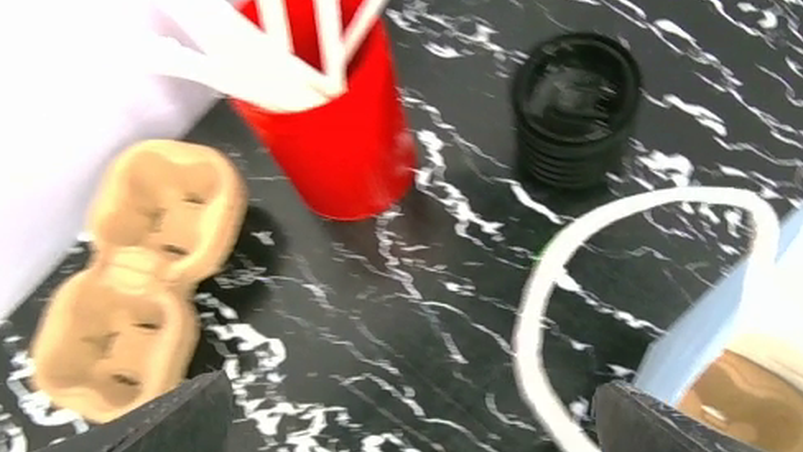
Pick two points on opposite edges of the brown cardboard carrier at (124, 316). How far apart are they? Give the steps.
Actual size ≈ 21.3 cm
Edge pixels: (85, 416), (193, 145)
Size in pixels = √((193 - 85)² + (416 - 145)²) = 292 px
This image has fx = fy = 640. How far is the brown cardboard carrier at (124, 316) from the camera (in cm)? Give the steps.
Distance = focal length · actual size / size in pixels = 640 · 21.3 / 292 = 46.7 cm
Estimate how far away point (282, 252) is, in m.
0.527
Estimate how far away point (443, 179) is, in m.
0.527
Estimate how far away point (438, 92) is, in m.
0.550
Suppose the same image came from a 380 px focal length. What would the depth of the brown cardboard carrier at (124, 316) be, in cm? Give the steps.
Distance = focal length · actual size / size in pixels = 380 · 21.3 / 292 = 27.7 cm
